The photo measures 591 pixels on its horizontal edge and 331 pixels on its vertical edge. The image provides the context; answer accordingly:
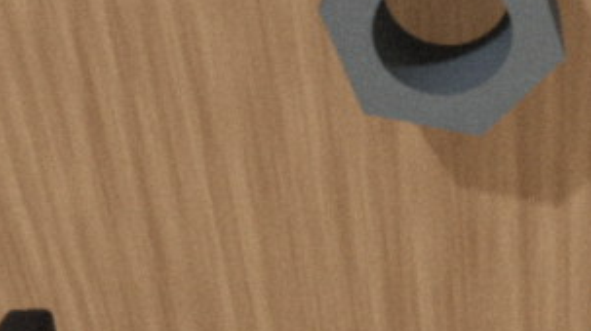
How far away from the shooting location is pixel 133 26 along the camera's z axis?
21.4 cm

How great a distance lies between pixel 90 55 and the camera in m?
0.220

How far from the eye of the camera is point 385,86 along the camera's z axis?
189mm

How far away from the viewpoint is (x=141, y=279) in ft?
0.825

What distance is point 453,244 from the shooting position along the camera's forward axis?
0.759ft

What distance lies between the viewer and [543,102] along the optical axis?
20.8 cm

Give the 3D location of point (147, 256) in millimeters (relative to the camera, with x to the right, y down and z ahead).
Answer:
(-34, 21, 247)

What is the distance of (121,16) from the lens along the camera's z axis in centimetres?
21.3

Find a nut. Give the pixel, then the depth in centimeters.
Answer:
(432, 69), 19.6 centimeters

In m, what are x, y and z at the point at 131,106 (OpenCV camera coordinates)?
(-0.034, -0.013, 0.225)

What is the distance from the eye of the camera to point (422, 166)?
221mm
